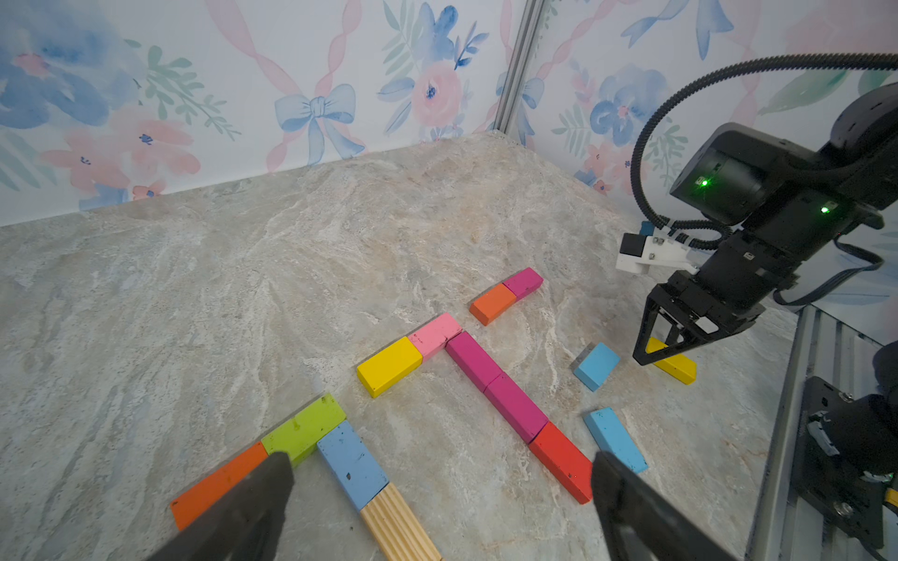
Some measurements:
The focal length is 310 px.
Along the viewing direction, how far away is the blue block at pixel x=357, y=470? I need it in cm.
approx. 24.8 centimeters
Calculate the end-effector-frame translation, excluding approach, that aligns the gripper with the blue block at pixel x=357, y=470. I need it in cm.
6.7 centimeters to the left and 14.6 centimeters down
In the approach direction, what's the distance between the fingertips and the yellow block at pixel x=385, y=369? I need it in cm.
approx. 17.8 centimeters
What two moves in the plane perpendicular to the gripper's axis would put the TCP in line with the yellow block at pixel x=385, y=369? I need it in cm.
5.6 centimeters to the left and 12.0 centimeters down
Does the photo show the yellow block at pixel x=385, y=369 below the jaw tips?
no
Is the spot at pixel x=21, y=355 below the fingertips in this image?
no
